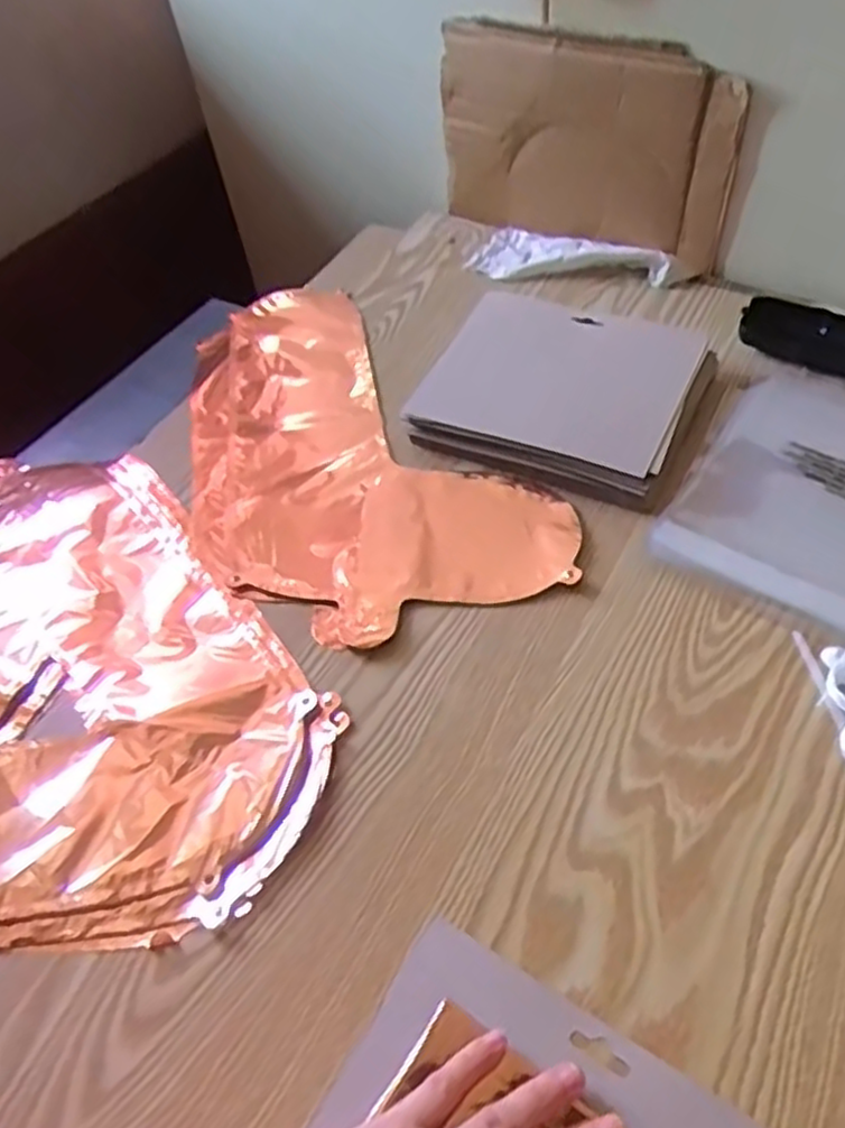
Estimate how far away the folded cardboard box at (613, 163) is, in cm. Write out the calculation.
Edge pixels: (440, 95), (740, 154)
Actual size: about 27.5 cm
Apparent size = sqrt((740 - 440)^2 + (154 - 95)^2) = 306 px
Focal length: about 790 px
Depth = focal length * actual size / apparent size = 790 * 27.5 / 306 = 71.0 cm
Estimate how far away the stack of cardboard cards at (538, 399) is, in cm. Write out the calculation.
Edge pixels: (443, 352), (686, 427)
Actual size: about 20.2 cm
Apparent size = sqrt((686 - 443)^2 + (427 - 352)^2) = 254 px
Depth = focal length * actual size / apparent size = 790 * 20.2 / 254 = 62.8 cm
